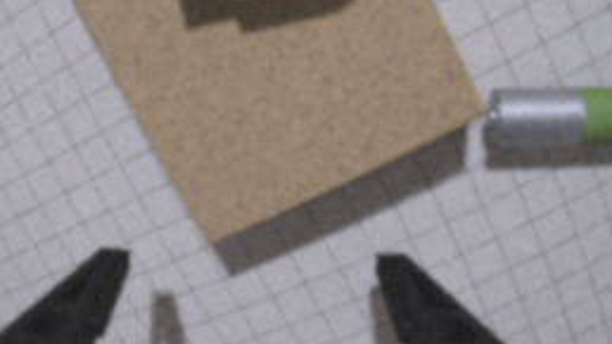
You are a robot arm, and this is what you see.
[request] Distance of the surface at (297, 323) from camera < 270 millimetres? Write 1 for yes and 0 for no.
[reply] 1
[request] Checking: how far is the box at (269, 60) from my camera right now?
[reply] 123 millimetres
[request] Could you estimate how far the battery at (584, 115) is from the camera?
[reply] 129 millimetres
